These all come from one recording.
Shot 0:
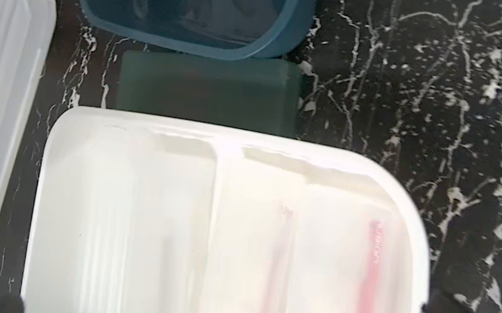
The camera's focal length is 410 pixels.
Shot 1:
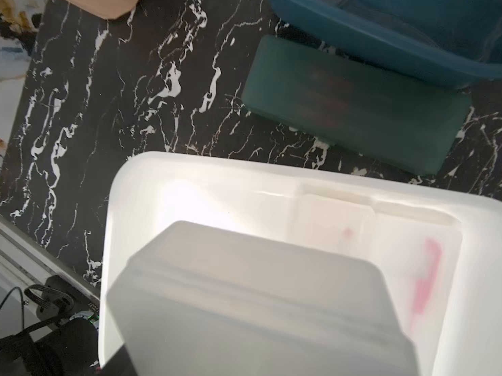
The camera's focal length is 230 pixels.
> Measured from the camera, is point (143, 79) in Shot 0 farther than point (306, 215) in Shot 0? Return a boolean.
true
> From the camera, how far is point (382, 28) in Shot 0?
311 mm
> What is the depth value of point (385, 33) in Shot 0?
310 mm
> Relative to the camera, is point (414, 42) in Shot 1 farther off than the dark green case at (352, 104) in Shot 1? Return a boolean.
false
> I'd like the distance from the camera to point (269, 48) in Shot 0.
287 mm
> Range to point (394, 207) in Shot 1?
208 mm
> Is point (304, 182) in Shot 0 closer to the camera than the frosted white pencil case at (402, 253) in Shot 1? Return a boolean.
false
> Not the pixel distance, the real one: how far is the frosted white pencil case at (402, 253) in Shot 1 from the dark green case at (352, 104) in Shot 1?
137 mm
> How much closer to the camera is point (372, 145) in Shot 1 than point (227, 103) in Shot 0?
143 mm
